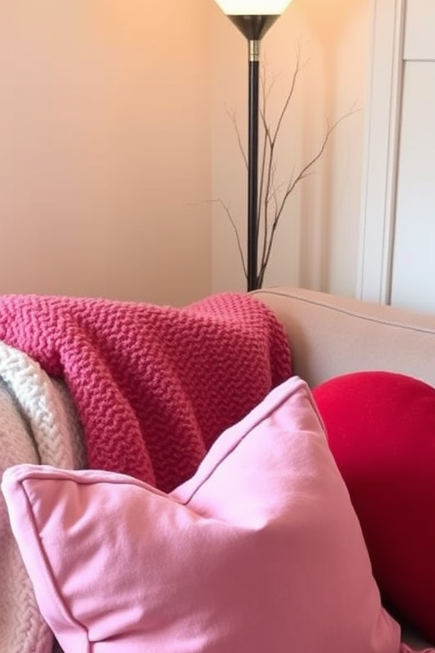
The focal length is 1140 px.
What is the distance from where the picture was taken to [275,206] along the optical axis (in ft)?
8.76

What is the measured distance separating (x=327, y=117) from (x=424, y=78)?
0.85 ft

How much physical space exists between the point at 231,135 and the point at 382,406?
129cm

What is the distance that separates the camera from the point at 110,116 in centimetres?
247

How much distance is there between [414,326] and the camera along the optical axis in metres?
1.87

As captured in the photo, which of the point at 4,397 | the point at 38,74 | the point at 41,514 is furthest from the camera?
the point at 38,74

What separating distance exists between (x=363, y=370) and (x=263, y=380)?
201 millimetres

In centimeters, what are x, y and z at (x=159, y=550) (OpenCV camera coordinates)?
(-6, 23, 116)

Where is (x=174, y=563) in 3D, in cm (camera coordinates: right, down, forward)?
(-4, 25, 116)

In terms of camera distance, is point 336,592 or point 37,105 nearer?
point 336,592

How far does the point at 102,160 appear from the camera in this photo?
2.47 meters

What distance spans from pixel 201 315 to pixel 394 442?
40 cm

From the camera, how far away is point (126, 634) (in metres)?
1.16

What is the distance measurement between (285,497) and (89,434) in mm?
284

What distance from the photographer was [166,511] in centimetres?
121

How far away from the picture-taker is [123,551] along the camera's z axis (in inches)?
45.4

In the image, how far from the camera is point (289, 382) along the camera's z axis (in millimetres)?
1436

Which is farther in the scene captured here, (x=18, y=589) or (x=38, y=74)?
(x=38, y=74)

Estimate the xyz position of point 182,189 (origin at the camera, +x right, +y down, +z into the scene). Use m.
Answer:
(-0.08, -0.32, 2.69)

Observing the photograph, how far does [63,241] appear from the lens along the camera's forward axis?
2407 mm

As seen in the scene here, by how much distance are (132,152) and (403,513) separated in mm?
1300

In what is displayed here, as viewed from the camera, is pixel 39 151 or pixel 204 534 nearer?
pixel 204 534

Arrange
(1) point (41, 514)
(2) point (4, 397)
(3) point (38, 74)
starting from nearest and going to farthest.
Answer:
(1) point (41, 514) → (2) point (4, 397) → (3) point (38, 74)
